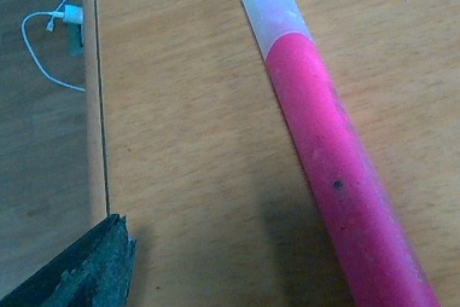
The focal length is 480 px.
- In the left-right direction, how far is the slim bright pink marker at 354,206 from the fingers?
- right by 7 millimetres
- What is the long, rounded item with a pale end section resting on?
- It is resting on a light brown wooden surface.
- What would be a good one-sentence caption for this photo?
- A bright pink, marker-like stick lies on a wooden surface, with a white cable off to the side.
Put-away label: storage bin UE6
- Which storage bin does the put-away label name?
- Bin UE6
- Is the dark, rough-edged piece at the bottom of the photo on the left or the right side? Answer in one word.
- Left
